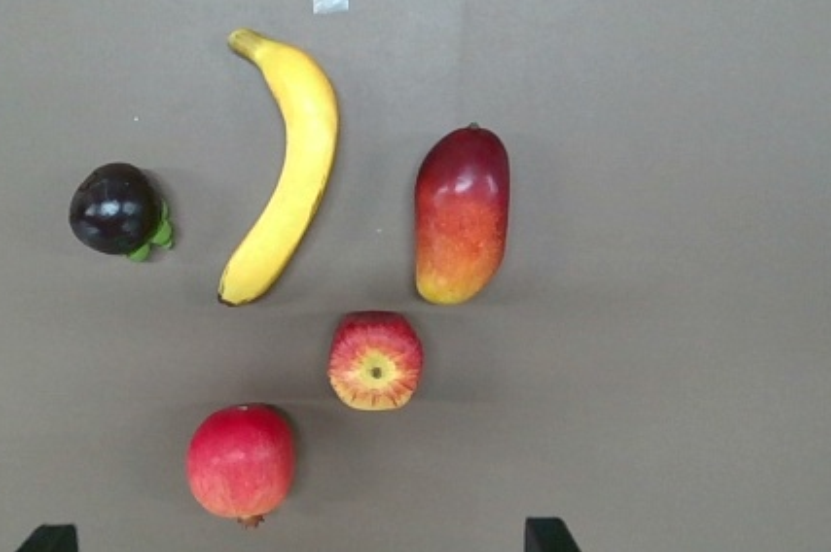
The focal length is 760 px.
- How about the apple seen at [372, 360], does it exceed 0.09 metres across? (yes/no)
- No
- Not the pixel distance, the real one: how far is the banana seen at [287, 166] from the apple seen at [372, 360]?
- About 0.141 metres
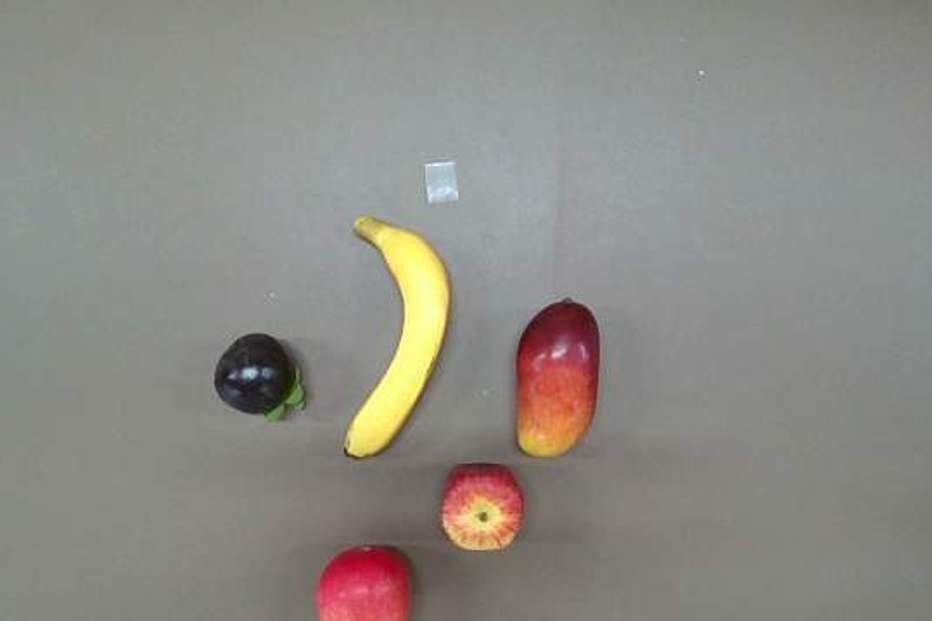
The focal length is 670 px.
- Not the pixel distance, the real one: how far is the banana seen at [403, 338] from the apple seen at [483, 505]?
- About 0.141 metres
